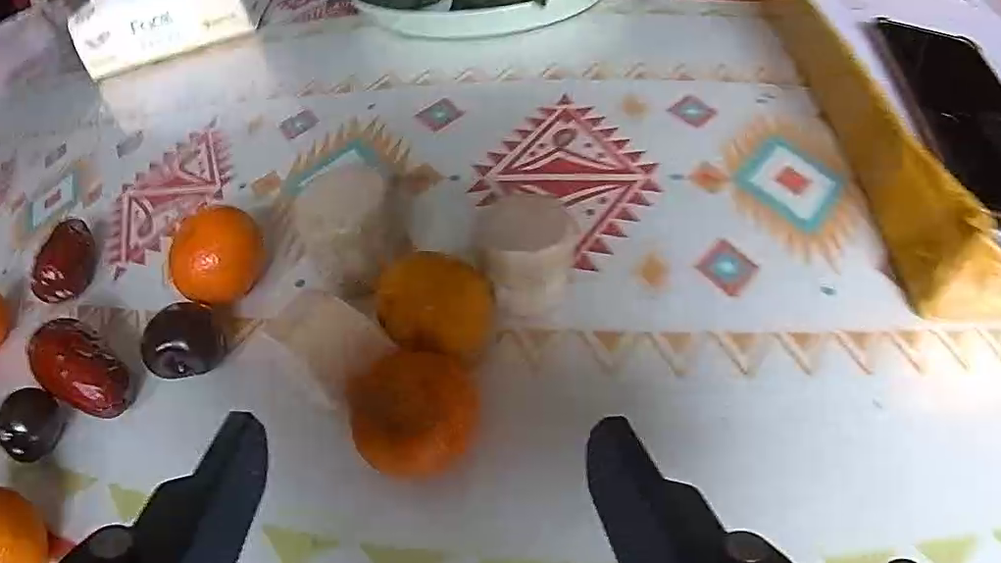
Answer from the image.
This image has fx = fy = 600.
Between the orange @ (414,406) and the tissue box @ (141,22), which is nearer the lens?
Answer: the orange
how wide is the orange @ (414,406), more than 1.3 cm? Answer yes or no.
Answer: yes
